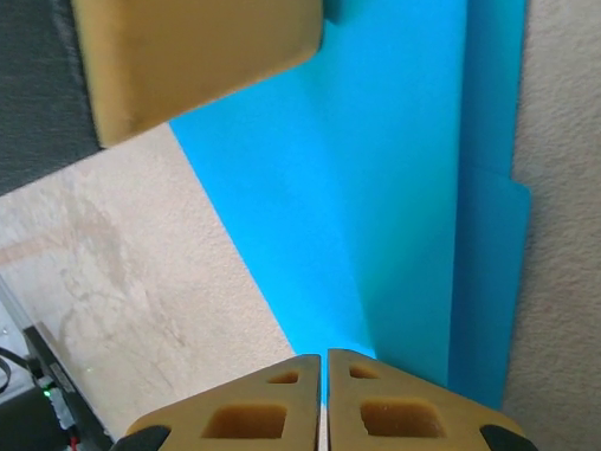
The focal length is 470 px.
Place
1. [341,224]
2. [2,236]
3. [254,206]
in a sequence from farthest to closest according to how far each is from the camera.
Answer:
[2,236]
[254,206]
[341,224]

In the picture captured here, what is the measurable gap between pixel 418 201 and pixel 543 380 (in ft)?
0.117

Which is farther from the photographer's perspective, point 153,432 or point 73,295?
point 73,295

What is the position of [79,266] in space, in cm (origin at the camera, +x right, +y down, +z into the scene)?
(-12.6, 2.3, 27.3)

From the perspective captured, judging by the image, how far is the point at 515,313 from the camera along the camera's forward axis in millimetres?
74

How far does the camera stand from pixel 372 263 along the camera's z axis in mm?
90

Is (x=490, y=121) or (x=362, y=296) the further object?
(x=362, y=296)

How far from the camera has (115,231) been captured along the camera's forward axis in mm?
208

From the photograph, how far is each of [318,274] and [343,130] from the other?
0.034m

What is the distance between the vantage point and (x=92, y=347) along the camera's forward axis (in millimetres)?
318

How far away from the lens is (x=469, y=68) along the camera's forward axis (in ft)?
0.211

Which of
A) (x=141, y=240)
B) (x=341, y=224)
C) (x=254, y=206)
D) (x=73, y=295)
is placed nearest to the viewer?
(x=341, y=224)

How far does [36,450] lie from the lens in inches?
15.78

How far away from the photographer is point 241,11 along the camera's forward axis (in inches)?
2.49

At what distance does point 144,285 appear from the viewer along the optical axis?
7.95 inches

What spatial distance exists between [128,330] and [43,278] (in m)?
0.171

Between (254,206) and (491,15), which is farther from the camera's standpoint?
(254,206)

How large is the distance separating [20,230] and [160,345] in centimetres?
23.3

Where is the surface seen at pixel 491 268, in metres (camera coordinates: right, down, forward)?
(0.030, 0.007, 0.073)

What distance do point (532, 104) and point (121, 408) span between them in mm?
325

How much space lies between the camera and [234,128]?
4.28 inches

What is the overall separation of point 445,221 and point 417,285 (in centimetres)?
1.5

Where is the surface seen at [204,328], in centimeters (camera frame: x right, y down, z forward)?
(-3.4, 3.7, 17.0)
